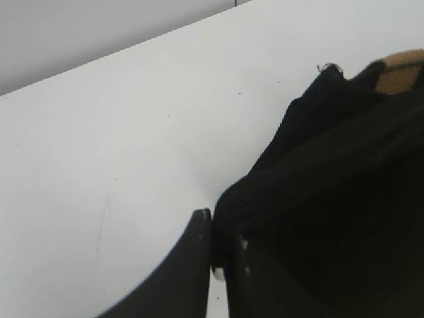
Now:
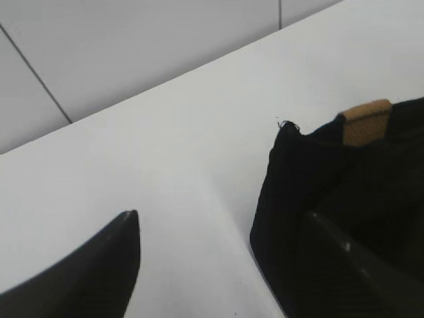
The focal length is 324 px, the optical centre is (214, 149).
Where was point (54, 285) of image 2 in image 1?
on the gripper
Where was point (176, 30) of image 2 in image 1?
out of view
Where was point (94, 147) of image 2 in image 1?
[23, 114]
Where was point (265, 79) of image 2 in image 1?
[217, 40]
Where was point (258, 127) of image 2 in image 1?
[218, 89]
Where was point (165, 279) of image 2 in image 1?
[144, 259]
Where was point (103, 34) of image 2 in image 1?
out of view
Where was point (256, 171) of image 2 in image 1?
[225, 135]
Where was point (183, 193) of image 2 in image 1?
[148, 162]
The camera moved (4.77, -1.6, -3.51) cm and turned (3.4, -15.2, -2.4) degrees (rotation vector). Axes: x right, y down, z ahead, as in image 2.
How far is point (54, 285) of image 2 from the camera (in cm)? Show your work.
In image 1: it moves with the camera, so can't triangulate
Estimated depth ≈ 7.2 cm
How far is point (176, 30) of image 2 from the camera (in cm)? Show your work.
In image 1: out of view, so can't triangulate
Estimated depth ≈ 43.6 cm
